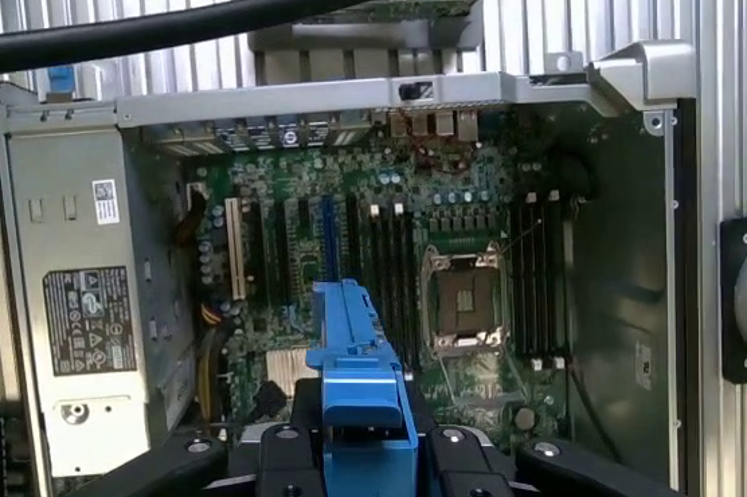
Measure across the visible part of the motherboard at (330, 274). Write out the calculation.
Actual span: about 32.7 cm
Edge pixels: (195, 271), (563, 280)
Span in the image = sqrt((563 - 195)^2 + (280 - 271)^2) = 368 px
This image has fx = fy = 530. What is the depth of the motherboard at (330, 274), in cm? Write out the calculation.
Depth = focal length * actual span / span in the image = 530 * 32.7 / 368 = 47.1 cm
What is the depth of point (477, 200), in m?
0.47
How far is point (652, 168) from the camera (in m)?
0.33
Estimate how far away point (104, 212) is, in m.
0.31
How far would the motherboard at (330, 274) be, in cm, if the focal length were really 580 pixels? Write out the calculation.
Depth = focal length * actual span / span in the image = 580 * 32.7 / 368 = 51.5 cm
